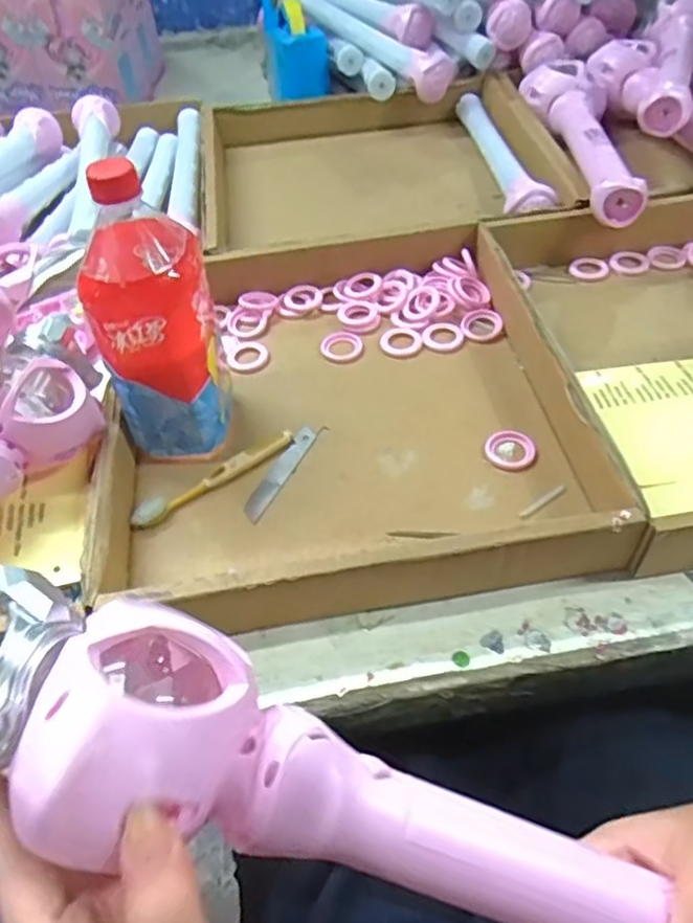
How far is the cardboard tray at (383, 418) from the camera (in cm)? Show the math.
Opposite edges: (82, 571), (628, 480)
Physical size ≈ 44.3 cm
Size in pixels = √((628 - 82)² + (571 - 480)²) = 554 px
Focal length ≈ 700 px
Depth = focal length · physical size / size in pixels = 700 · 44.3 / 554 = 56.0 cm
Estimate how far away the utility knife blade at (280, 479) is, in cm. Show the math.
Opposite edges: (311, 429), (247, 517)
Physical size ≈ 8.4 cm
Size in pixels = √((311 - 247)² + (517 - 429)²) = 109 px
Depth = focal length · physical size / size in pixels = 700 · 8.4 / 109 = 53.9 cm
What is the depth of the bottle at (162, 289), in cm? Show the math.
Opposite edges: (114, 156), (180, 461)
Physical size ≈ 22.0 cm
Size in pixels = √((180 - 114)² + (461 - 156)²) = 312 px
Depth = focal length · physical size / size in pixels = 700 · 22.0 / 312 = 49.4 cm
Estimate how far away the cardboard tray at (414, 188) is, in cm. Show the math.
Opposite edges: (204, 238), (562, 152)
Physical size ≈ 42.1 cm
Size in pixels = √((562 - 204)² + (238 - 152)²) = 368 px
Depth = focal length · physical size / size in pixels = 700 · 42.1 / 368 = 80.1 cm
